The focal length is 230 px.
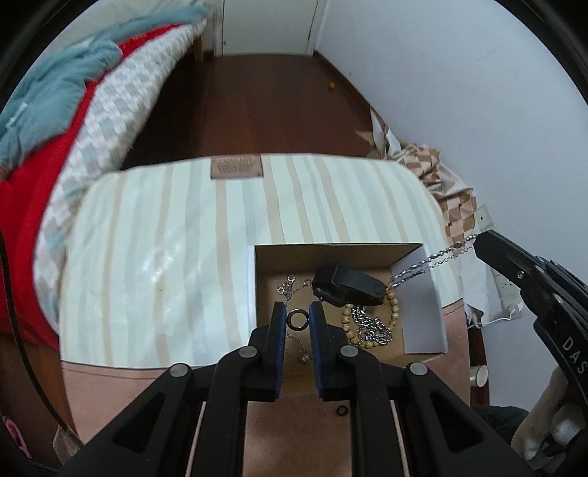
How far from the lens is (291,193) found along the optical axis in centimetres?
29.5

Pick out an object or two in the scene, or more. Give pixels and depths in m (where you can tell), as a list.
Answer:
- small dark ring (298, 319)
- wooden bead bracelet (393, 312)
- silver chain bracelet (430, 262)
- open cardboard box (425, 316): 0.207 m
- thin necklace (290, 288)
- striped cloth (165, 257): 0.231 m

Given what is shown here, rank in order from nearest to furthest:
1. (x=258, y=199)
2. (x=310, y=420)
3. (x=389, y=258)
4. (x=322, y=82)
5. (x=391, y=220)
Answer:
1. (x=310, y=420)
2. (x=389, y=258)
3. (x=258, y=199)
4. (x=391, y=220)
5. (x=322, y=82)

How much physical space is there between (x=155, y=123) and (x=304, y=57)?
1.558 metres

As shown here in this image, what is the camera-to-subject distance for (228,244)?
0.826ft

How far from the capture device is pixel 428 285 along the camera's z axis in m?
0.205

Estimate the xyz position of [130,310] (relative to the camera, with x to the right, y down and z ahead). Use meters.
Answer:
(-0.188, 0.069, 0.199)

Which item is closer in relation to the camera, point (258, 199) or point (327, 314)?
point (327, 314)

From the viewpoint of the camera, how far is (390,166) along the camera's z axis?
35.5cm

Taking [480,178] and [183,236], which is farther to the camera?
[480,178]

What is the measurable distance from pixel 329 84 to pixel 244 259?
167.9 centimetres

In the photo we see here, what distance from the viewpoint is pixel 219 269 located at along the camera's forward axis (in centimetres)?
23.9

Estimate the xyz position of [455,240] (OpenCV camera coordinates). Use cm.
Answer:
(52.3, -2.9, 60.2)

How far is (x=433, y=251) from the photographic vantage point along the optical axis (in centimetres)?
30.1

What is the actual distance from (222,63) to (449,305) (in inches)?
83.22

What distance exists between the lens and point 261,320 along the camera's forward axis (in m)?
0.224

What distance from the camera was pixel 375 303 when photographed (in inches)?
8.28
